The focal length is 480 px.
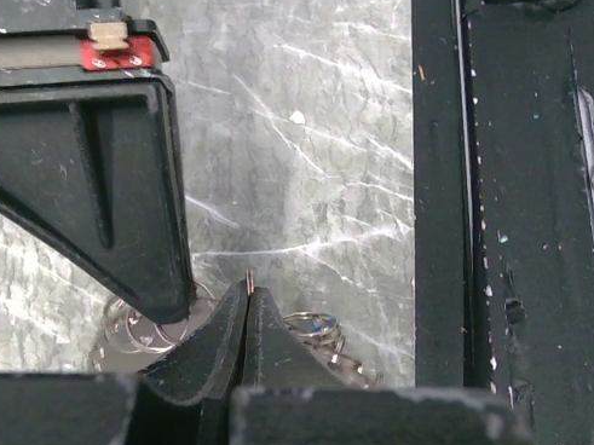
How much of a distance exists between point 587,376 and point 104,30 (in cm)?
26.8

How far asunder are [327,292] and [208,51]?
18.5cm

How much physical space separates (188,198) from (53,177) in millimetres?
150

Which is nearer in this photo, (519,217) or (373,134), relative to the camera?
(519,217)

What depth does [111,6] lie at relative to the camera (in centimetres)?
12.5

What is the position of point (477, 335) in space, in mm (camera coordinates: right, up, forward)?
(98, -62, 260)

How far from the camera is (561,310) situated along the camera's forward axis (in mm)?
259

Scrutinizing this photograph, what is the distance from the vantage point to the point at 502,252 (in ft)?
0.89

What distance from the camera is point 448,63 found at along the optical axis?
32.3cm

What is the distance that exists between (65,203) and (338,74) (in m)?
0.22

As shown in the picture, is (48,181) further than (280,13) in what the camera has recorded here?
No

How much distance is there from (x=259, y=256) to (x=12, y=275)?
152 millimetres

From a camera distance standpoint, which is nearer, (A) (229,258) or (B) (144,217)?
(B) (144,217)

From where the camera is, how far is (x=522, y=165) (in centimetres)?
28.9

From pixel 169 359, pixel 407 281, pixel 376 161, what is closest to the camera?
pixel 169 359

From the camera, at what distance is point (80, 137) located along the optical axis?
0.14 metres

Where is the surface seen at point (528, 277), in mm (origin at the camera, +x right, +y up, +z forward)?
(127, -31, 266)

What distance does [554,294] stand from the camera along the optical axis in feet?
0.86

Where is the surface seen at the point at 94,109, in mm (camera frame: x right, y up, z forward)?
(-60, 33, 138)

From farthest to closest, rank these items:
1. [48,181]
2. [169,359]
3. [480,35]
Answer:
[480,35] → [48,181] → [169,359]

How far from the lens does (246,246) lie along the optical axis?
0.28 metres

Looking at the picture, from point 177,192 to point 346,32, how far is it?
0.23 m

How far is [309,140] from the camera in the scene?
30.1 centimetres
